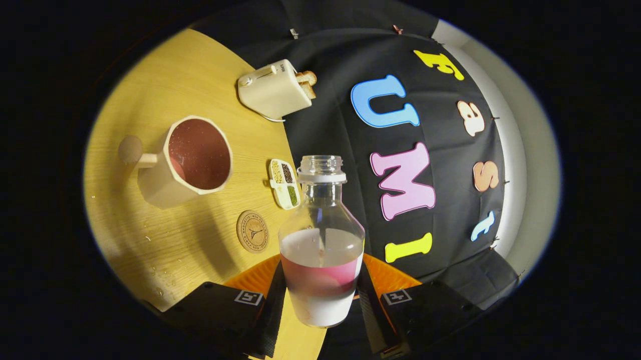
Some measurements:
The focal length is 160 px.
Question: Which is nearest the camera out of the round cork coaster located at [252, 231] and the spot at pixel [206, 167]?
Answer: the spot at pixel [206, 167]

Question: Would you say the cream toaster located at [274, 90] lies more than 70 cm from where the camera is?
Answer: no

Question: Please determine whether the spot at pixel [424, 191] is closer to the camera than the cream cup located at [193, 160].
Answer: no

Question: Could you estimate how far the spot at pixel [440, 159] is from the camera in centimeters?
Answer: 65.4 cm

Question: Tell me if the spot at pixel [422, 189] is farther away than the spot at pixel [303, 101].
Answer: yes

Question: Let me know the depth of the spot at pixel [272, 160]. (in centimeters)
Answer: 43.0 cm

